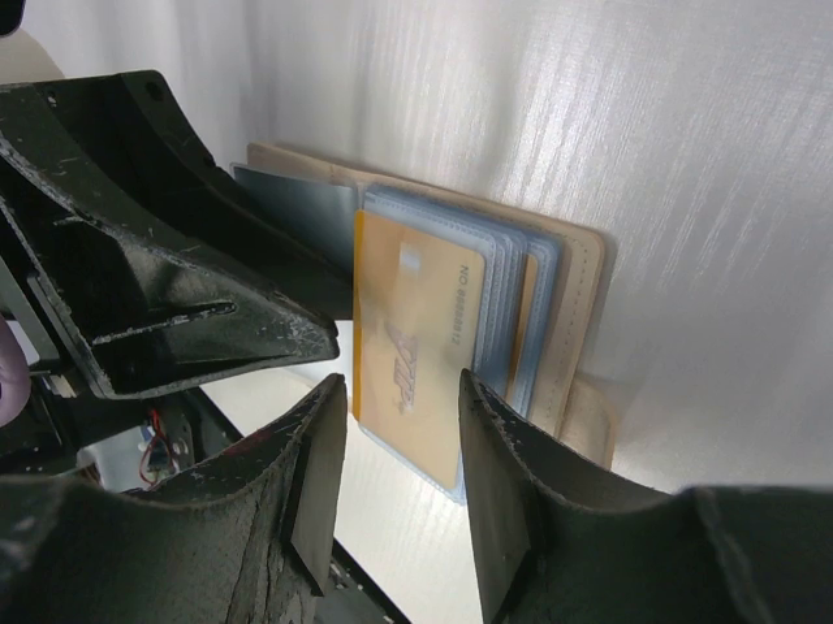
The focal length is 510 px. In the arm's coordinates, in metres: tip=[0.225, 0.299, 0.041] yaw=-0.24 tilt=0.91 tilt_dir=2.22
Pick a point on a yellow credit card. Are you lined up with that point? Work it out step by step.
Yellow credit card: at (418, 282)
Where the gripper would land if lowered vertically: (438, 369)
Offset right in the picture ≈ -0.009 m
Offset up in the picture ≈ 0.027 m
Picture right, in the arm's axes = (cos(yaw), sin(yaw)) = (cos(-0.24), sin(-0.24)) = (0.971, -0.238)
Picture up, in the arm's axes = (-sin(yaw), cos(yaw)) = (0.238, 0.971)
Move = offset right × picture right + offset up × picture up = -0.009 × (0.971, -0.238) + 0.027 × (0.238, 0.971) = (-0.002, 0.028) m
Goal = tip + move = (0.225, 0.299) + (-0.002, 0.028) = (0.223, 0.327) m
Distance to move = √((-0.002)² + 0.028²) = 0.028 m
Lined up (within 0.02 m)? 0.028 ≥ 0.02, so no
